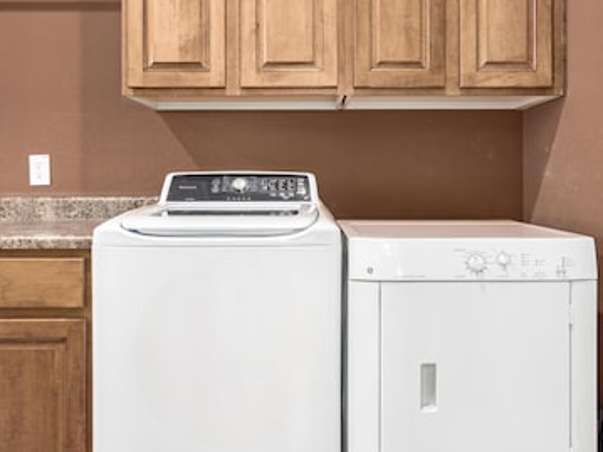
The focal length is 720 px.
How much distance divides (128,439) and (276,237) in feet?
2.12

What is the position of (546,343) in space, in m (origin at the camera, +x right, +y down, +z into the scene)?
(0.63, 0.30, 1.84)

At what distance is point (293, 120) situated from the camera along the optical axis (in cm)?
275

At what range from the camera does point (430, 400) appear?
186 cm

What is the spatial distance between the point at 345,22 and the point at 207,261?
92cm

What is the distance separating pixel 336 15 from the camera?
7.35 ft

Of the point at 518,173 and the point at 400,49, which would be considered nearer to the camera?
the point at 400,49

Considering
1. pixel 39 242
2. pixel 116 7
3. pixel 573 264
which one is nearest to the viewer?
pixel 573 264

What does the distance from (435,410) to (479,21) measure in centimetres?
121

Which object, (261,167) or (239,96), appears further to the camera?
(261,167)

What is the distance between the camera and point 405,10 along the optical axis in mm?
2244

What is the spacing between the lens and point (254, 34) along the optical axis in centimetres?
226

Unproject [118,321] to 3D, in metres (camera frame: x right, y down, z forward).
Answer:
(-0.47, 0.25, 1.89)

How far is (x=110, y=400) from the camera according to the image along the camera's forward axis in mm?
1905

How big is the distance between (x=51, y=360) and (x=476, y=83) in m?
1.58

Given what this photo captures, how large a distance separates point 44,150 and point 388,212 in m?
1.35

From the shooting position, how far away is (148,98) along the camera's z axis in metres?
2.41

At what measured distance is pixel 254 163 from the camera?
2.76 m

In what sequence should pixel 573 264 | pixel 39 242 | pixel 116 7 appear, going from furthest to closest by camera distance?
pixel 116 7
pixel 39 242
pixel 573 264

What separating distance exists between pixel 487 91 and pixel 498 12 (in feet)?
0.83

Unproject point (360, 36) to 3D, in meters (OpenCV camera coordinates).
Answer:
(0.19, -0.61, 2.26)

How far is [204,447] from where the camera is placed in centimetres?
191

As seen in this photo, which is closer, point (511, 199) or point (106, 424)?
point (106, 424)
